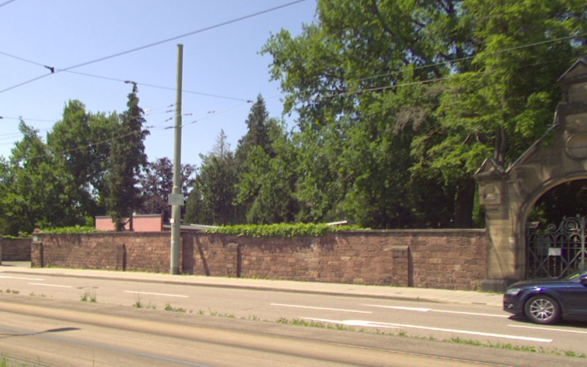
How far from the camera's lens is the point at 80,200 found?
56351 mm

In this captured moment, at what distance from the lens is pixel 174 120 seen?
86.5 ft

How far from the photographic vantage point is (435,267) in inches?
786

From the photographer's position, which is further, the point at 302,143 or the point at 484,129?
the point at 302,143

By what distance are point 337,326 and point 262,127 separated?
4045 centimetres

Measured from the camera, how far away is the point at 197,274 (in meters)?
25.3

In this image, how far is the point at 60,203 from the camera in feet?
195

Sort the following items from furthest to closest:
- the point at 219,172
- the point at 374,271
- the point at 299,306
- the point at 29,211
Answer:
the point at 29,211 → the point at 219,172 → the point at 374,271 → the point at 299,306

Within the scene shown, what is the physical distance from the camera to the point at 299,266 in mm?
22752

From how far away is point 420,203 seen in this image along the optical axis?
49.8 meters

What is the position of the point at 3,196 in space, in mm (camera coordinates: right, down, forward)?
(-30831, 1196, 57401)

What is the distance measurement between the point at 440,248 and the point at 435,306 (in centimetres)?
483

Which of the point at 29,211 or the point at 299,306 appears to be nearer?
the point at 299,306

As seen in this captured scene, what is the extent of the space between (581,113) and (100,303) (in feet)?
47.8

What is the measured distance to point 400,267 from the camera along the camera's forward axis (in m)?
20.5

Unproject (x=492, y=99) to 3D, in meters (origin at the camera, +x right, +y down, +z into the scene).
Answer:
(5.81, -2.41, 18.77)

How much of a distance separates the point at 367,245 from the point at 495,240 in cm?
425

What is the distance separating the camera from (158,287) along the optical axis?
20.2m

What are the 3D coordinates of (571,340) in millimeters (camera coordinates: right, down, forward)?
(4730, 2682, 10792)

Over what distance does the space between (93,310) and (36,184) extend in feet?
151

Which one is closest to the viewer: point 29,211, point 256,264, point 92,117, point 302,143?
point 256,264

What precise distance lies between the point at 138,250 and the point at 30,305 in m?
14.0

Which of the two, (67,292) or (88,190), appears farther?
(88,190)
